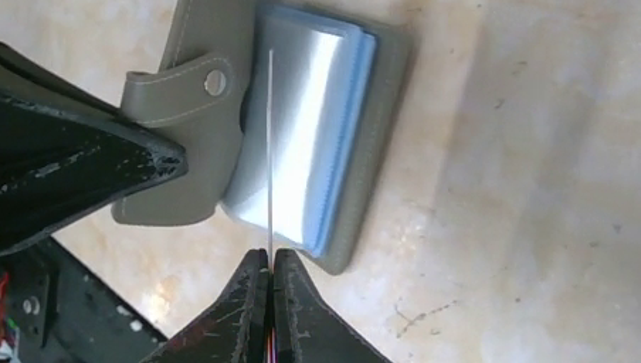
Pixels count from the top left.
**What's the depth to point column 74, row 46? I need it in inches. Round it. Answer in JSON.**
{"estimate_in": 16}

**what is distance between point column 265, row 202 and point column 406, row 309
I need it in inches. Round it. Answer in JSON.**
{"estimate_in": 3}

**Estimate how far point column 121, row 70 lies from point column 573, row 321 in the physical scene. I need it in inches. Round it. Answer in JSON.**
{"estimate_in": 11}

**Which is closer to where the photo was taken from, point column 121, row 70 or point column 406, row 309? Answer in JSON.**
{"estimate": "point column 406, row 309"}

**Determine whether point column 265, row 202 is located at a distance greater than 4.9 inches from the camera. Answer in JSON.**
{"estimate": true}

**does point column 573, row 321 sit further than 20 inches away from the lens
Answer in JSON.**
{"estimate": false}

